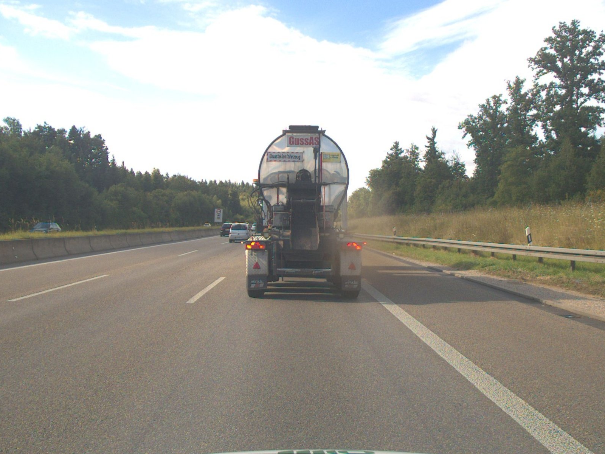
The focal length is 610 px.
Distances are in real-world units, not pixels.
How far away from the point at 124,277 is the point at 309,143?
24.4 feet

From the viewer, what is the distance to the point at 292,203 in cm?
1289

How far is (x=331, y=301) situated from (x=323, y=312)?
5.70ft

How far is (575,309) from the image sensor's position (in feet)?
38.4

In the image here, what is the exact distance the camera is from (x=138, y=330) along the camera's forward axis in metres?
8.78

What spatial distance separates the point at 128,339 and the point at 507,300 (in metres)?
8.15

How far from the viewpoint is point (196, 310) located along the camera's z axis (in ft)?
35.4

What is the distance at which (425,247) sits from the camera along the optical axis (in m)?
33.2

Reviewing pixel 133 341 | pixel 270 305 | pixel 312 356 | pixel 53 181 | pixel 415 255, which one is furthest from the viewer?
pixel 53 181

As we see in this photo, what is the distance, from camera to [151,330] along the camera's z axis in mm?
8862

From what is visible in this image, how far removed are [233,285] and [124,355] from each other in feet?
27.4

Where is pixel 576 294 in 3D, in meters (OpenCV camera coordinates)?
(6.18, 1.46, 13.88)

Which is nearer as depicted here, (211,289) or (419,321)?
(419,321)

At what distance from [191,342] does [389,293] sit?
709 centimetres

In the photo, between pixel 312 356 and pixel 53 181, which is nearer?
pixel 312 356

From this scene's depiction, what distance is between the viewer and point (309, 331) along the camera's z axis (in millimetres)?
8709

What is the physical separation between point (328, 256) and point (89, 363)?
7726mm

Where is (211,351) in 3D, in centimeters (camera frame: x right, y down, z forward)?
(-109, 142, 732)

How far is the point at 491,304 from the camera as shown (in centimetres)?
1228

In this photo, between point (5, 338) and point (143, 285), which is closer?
point (5, 338)

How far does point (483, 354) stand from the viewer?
7438 mm

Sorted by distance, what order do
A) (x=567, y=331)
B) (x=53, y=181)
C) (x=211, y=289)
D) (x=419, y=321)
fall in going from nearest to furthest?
(x=567, y=331) → (x=419, y=321) → (x=211, y=289) → (x=53, y=181)

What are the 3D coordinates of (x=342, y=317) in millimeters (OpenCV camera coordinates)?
(665, 1441, 10196)
